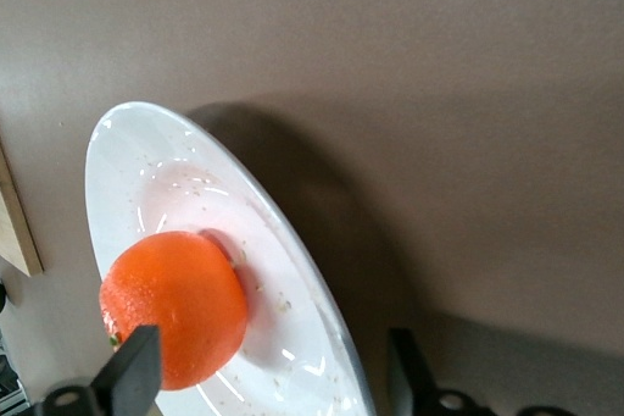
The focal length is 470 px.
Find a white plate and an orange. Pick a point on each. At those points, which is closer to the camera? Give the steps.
White plate: pixel (289, 400), depth ≈ 23.9 cm
Orange: pixel (173, 281), depth ≈ 21.2 cm
Comparison: 21.2 < 23.9
Closer to the camera: orange
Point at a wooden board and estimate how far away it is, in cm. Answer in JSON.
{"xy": [3, 226], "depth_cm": 63.4}
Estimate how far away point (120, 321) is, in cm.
21.1
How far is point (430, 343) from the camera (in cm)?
16.9
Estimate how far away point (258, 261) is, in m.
0.22
